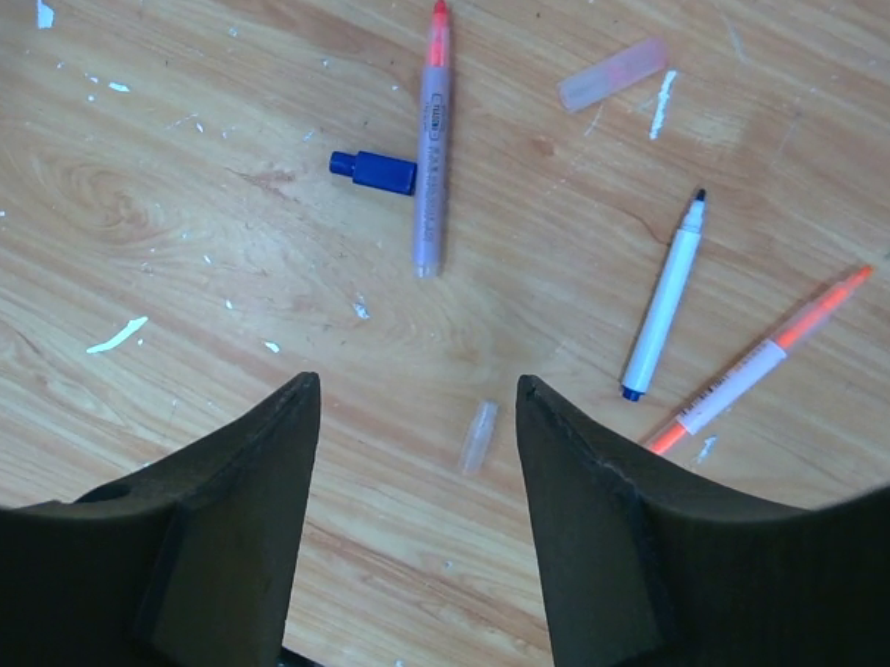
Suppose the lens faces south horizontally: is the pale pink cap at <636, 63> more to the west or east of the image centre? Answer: west
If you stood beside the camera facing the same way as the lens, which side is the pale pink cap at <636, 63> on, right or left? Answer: right
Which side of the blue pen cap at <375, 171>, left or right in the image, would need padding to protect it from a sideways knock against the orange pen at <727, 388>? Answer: right
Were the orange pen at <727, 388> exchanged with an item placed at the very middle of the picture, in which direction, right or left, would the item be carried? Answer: right
